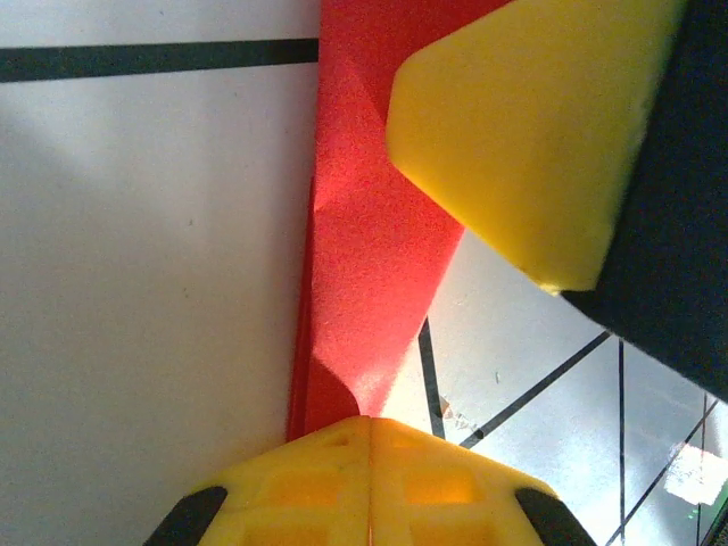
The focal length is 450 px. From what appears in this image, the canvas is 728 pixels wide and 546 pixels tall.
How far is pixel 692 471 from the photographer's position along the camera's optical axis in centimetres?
25.4

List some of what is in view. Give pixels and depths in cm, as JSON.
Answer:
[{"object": "half-folded paper plane", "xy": [364, 228], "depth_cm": 8.8}]

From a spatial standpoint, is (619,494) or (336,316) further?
(619,494)

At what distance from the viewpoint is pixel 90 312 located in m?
0.065

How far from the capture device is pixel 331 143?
0.268 feet

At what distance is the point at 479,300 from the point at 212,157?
76mm

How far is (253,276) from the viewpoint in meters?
0.079

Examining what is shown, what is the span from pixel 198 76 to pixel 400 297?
57mm

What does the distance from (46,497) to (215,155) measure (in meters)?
0.056

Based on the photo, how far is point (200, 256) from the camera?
7.3cm

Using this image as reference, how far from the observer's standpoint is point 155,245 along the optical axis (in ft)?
0.225

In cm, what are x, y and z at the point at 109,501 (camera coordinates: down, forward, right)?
(3.5, 7.0, -3.9)

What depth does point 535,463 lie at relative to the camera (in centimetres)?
14.7

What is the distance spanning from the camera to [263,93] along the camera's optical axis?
0.075 m

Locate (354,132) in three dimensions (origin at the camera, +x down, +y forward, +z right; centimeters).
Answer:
(-2.6, 8.3, -0.1)

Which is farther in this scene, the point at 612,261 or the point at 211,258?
the point at 211,258

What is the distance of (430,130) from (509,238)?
2.0cm

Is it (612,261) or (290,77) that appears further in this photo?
(290,77)
